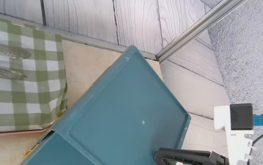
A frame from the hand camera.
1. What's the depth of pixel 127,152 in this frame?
About 23.8 centimeters.
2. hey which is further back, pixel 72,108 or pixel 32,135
Pixel 32,135.
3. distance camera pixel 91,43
About 53.6 centimeters.
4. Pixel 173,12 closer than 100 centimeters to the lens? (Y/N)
Y.
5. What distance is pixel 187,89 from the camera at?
About 58.3 centimeters.
